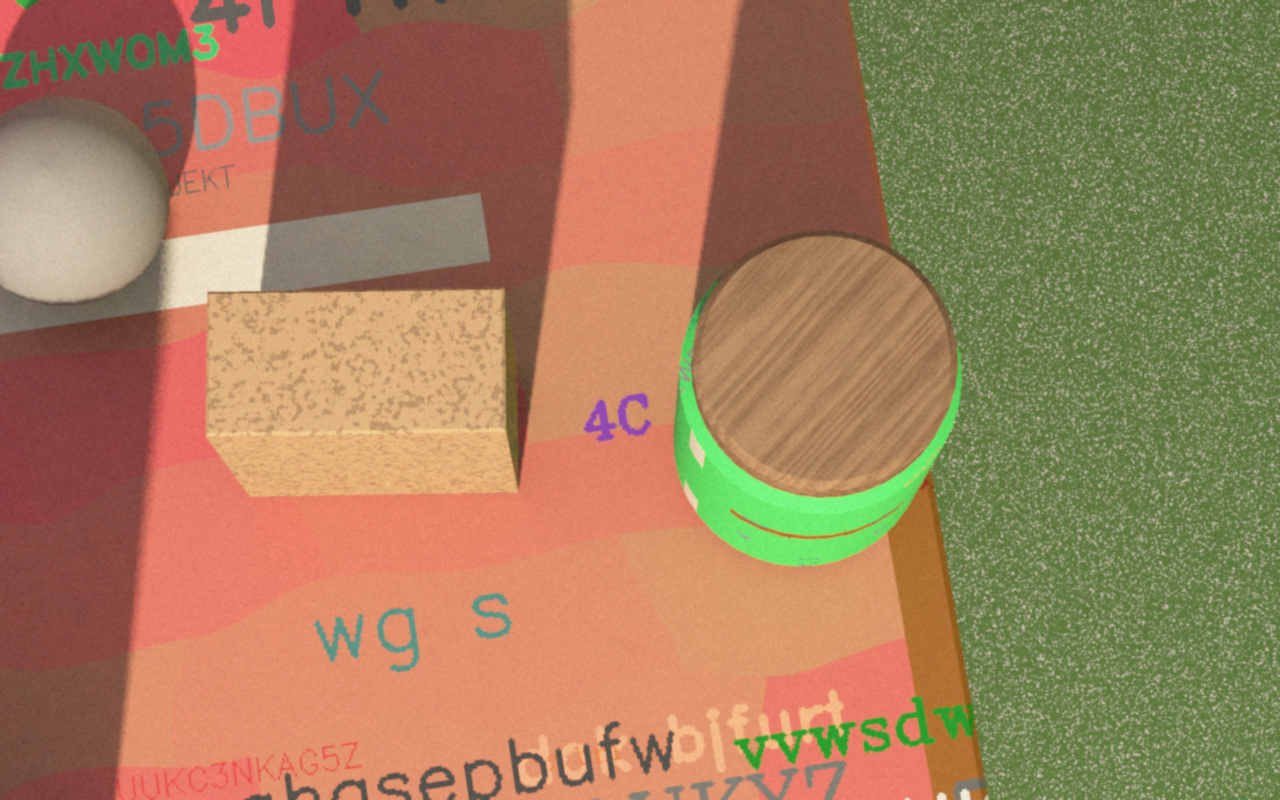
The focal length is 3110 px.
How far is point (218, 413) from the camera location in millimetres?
766

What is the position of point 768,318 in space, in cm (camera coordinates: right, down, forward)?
(3.1, -2.0, 74.6)

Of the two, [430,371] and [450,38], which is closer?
[430,371]

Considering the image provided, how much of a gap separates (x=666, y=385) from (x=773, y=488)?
0.374 ft

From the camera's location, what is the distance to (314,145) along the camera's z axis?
2.873ft

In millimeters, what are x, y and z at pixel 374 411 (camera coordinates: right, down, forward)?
(-65, 3, 766)

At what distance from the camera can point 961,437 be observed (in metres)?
1.639

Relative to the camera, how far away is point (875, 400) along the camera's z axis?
74.2 cm

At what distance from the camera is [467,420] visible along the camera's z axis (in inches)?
30.14

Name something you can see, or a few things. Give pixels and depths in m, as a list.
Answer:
- box (363, 391): 0.767 m
- jar (813, 396): 0.742 m

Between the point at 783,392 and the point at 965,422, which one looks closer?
the point at 783,392

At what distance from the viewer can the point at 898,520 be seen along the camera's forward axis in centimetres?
85.6

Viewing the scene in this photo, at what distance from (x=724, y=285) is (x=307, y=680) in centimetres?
18.2

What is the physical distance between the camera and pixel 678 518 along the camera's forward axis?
0.856 metres

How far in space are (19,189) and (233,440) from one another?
100 millimetres

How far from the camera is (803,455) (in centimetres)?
74.0

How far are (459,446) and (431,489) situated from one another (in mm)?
67
